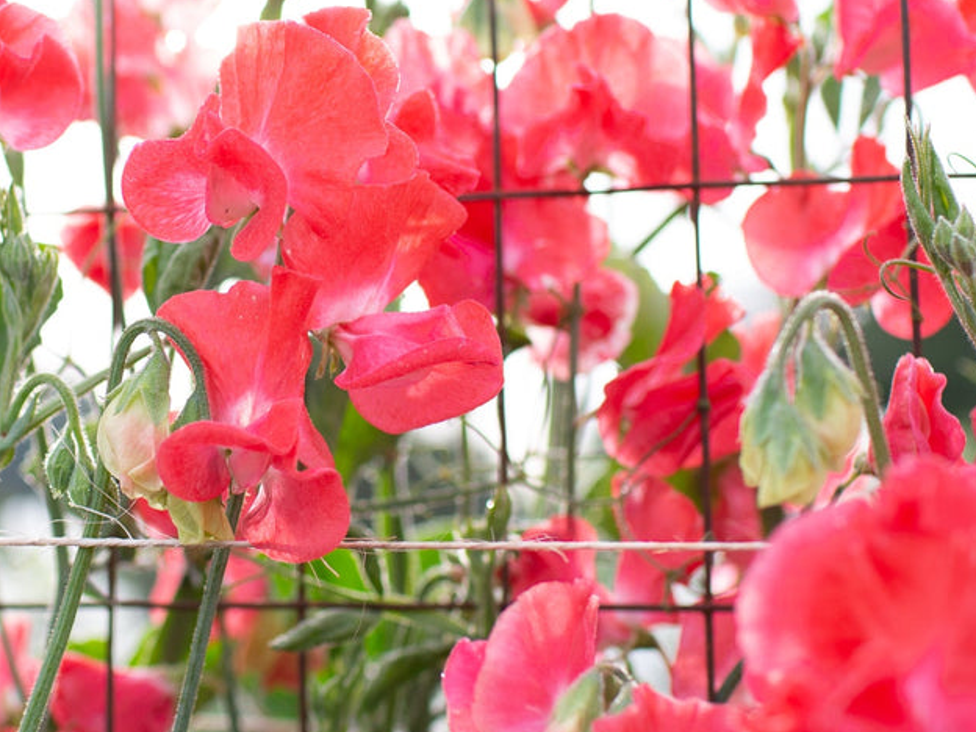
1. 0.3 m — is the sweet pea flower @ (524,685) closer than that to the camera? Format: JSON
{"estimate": false}
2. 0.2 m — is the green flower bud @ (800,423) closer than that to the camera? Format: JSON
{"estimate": false}
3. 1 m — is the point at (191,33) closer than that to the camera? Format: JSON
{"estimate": true}
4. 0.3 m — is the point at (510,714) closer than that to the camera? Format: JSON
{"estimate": false}
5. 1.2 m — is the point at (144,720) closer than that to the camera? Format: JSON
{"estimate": true}
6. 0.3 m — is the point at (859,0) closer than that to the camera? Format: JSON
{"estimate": false}
